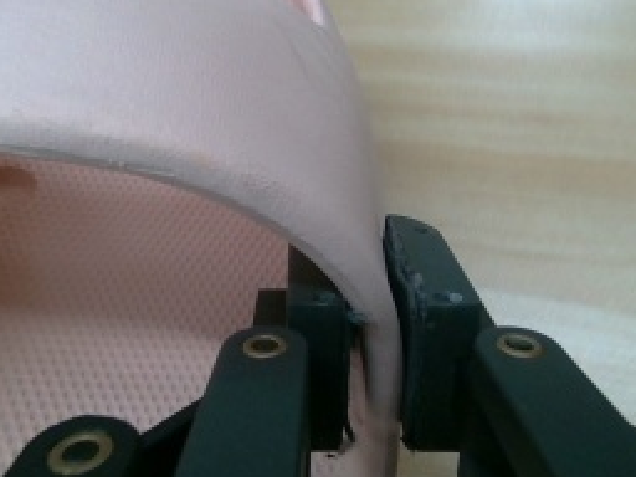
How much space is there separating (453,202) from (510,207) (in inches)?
0.67

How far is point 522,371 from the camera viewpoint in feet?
0.222

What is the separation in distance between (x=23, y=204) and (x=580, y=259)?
172 millimetres

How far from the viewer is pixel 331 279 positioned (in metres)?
0.082

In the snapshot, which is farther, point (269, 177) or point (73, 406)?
point (73, 406)

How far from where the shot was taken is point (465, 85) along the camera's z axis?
0.181m

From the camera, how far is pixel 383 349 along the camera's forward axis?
8.4cm

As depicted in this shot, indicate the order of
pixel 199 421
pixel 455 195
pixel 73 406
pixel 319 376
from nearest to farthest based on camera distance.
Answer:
pixel 199 421 < pixel 319 376 < pixel 73 406 < pixel 455 195

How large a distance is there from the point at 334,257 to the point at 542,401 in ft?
0.109

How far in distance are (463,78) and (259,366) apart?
0.145 metres

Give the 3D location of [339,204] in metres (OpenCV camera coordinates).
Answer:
(0.003, -0.005, 0.082)

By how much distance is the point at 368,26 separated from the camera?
0.647 ft

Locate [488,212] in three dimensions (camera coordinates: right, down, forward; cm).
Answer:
(5.2, -0.8, 16.5)

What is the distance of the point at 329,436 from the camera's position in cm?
8.2

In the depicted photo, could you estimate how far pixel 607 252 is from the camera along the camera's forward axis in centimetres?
15.4

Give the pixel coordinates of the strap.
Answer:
(165, 73)

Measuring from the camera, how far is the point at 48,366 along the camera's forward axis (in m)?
0.151

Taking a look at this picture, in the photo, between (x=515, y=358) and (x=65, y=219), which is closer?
(x=515, y=358)
